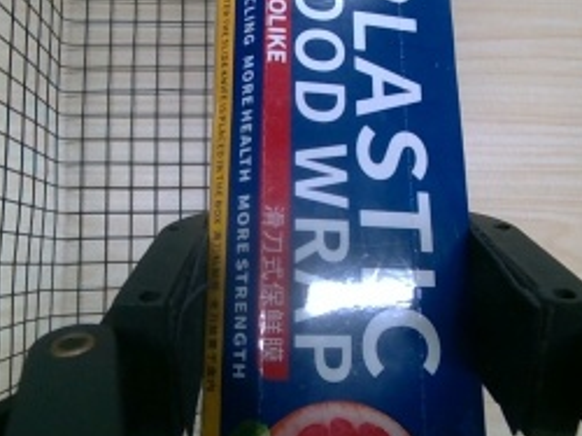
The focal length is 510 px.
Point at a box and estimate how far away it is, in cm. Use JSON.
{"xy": [343, 388], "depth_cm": 7.8}
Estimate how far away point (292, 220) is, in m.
0.084
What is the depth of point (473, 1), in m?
0.290
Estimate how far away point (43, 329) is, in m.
0.256
